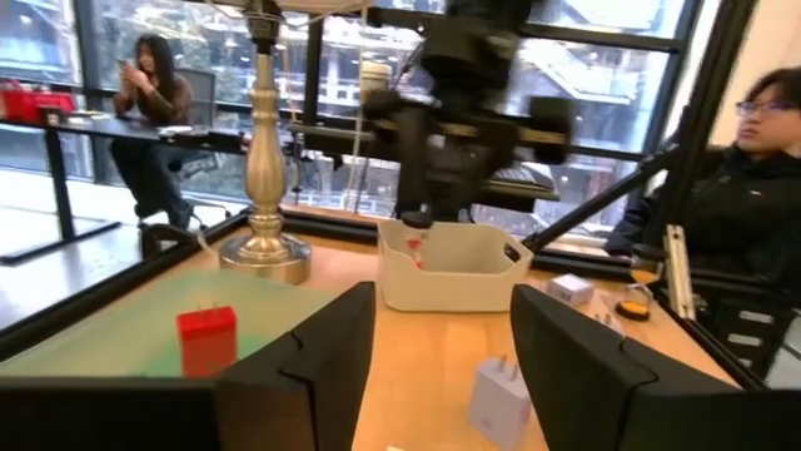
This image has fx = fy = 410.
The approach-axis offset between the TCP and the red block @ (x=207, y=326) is 8.0 inches.
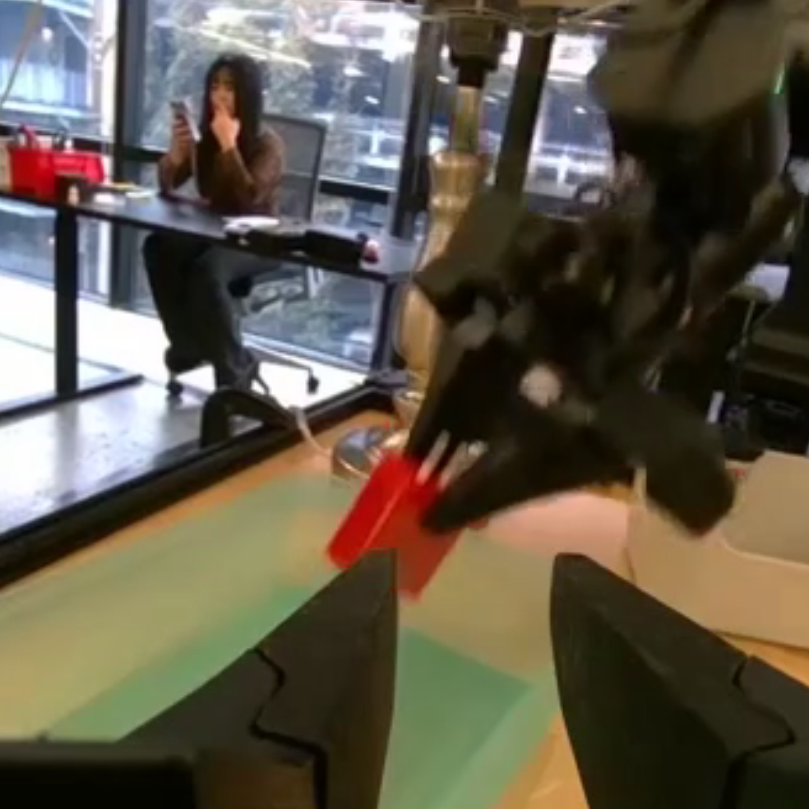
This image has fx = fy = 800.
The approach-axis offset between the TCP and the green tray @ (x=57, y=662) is 8.1 inches.
